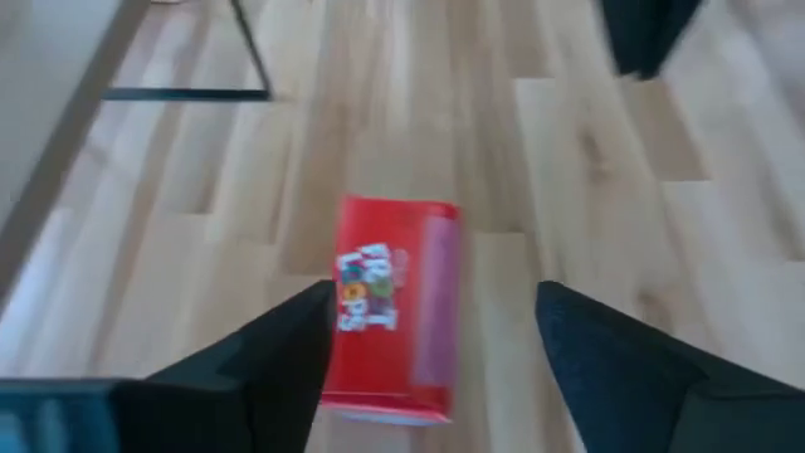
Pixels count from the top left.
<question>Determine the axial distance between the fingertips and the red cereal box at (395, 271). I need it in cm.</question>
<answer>Around 2.1 cm to go.</answer>
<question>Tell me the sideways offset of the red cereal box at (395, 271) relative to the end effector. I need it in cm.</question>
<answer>It comes to 1.3 cm left.</answer>
